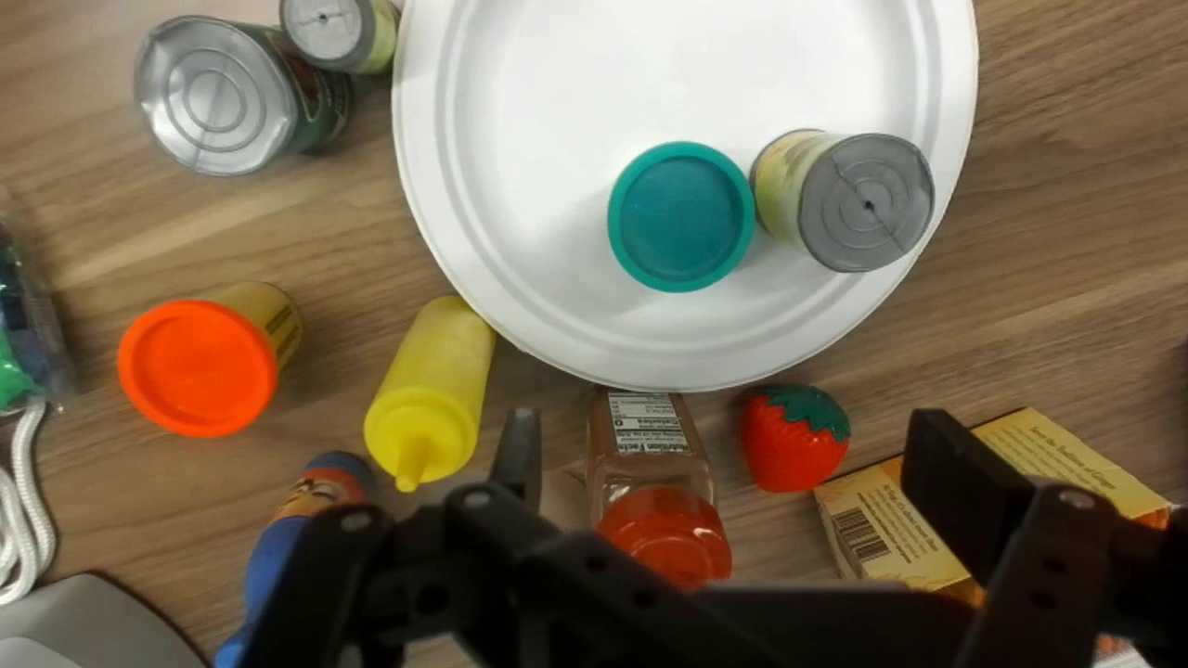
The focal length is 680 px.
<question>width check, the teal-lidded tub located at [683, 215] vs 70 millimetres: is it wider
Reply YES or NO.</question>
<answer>NO</answer>
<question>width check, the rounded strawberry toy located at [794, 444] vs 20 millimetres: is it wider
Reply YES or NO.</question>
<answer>YES</answer>
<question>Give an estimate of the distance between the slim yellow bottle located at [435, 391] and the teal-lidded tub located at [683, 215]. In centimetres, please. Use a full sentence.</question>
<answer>The straight-line distance between the slim yellow bottle located at [435, 391] and the teal-lidded tub located at [683, 215] is 10 centimetres.</answer>
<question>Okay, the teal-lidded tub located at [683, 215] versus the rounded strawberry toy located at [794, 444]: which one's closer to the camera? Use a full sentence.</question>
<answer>The nearer to the camera, of the teal-lidded tub located at [683, 215] and the rounded strawberry toy located at [794, 444], is the teal-lidded tub.</answer>
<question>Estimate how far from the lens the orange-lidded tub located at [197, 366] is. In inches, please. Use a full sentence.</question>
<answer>From where the picture was taken, the orange-lidded tub located at [197, 366] is about 10 inches away.</answer>
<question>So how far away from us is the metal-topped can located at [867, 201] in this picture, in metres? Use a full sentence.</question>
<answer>The range from the camera to the metal-topped can located at [867, 201] is 0.22 metres.</answer>
